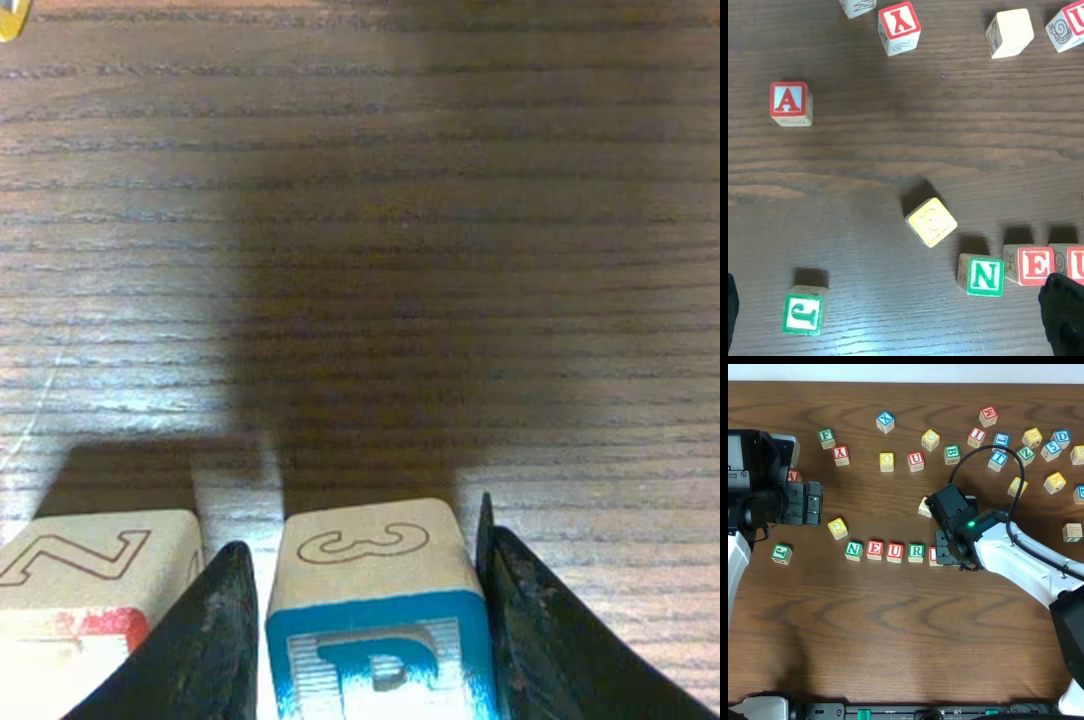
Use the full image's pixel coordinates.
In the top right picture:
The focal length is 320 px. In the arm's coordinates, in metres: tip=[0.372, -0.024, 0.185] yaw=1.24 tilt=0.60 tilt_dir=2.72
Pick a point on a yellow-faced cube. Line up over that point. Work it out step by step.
Yellow-faced cube: at (931, 221)
Spot straight below the gripper: (871, 247)
Gap right in the image ≈ 0.047 m
Gap up in the image ≈ 0.023 m
Image right, in the arm's axes = (cos(yaw), sin(yaw)) = (cos(1.24), sin(1.24)) = (0.325, 0.946)
Image up, in the arm's axes = (-sin(yaw), cos(yaw)) = (-0.946, 0.325)
Move = gap right × image right + gap up × image up = 0.047 × (0.325, 0.946) + 0.023 × (-0.946, 0.325) = (-0.006, 0.052) m
Goal = tip + move = (0.372, -0.024) + (-0.006, 0.052) = (0.366, 0.028) m
Length of the move = √((-0.006)² + 0.052²) = 0.052 m
Lined up before moving (within 0.02 m)? 0.052 ≥ 0.02, so no
